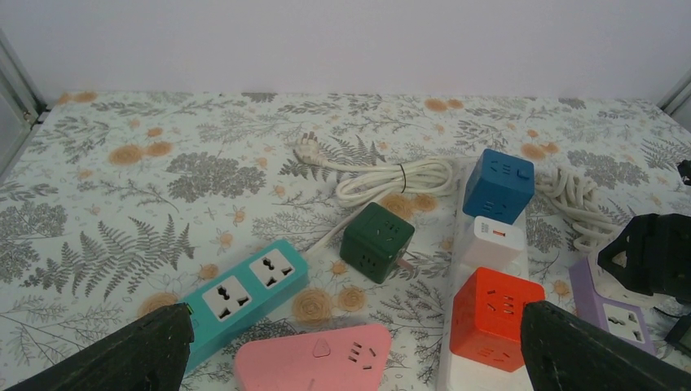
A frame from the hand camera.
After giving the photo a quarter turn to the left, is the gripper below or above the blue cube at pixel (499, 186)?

below

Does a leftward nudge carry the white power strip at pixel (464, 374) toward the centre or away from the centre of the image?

toward the centre

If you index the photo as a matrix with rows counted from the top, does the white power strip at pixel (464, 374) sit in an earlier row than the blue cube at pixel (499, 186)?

no

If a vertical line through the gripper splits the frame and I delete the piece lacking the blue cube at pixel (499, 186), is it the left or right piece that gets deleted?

left

